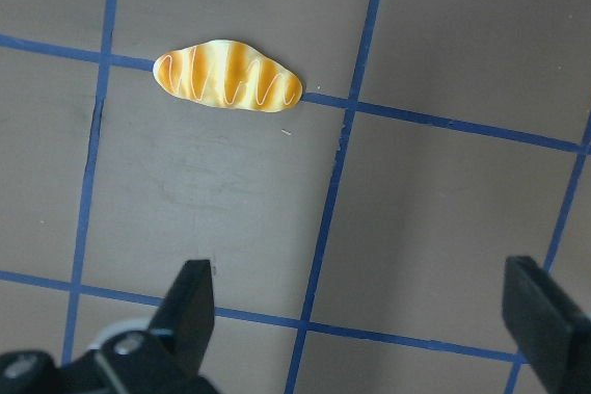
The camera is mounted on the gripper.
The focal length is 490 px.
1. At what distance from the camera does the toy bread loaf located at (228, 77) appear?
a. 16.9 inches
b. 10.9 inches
a. 16.9 inches
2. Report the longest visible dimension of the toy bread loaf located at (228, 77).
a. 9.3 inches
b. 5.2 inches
b. 5.2 inches
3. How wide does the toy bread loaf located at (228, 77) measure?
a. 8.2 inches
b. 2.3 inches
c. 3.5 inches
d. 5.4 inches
b. 2.3 inches
